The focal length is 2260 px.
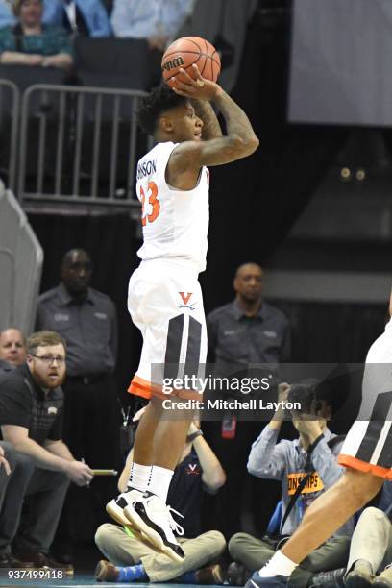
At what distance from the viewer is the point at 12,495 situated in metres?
14.9

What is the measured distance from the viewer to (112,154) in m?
19.9

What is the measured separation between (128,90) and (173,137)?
8.16 metres

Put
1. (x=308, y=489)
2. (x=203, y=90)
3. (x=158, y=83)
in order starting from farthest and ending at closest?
(x=158, y=83) > (x=308, y=489) > (x=203, y=90)

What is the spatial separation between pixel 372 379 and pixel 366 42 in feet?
33.4

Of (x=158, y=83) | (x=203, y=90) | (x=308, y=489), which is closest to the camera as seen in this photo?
(x=203, y=90)

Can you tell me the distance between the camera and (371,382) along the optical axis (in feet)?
35.6

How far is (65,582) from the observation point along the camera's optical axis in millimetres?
13651

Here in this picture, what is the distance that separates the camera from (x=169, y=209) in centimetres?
1139

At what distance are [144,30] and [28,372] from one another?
260 inches

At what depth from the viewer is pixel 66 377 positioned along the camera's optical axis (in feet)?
58.8

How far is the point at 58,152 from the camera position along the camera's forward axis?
19.9m

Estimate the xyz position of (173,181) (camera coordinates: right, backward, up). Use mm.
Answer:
(-113, -11349, 567)

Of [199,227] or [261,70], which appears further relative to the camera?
[261,70]

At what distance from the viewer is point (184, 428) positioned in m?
11.3

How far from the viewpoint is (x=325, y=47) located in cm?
2073

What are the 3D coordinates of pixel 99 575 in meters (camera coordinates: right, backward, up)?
(-0.61, -14.16, -1.76)

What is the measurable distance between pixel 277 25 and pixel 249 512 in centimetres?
556

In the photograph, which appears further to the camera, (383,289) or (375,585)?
(383,289)

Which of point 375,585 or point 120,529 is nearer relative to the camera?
point 375,585

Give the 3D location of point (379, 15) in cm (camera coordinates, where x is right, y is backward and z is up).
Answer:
(167, -2054, 253)

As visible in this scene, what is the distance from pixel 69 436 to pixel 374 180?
6766 mm

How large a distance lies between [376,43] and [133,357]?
365 cm
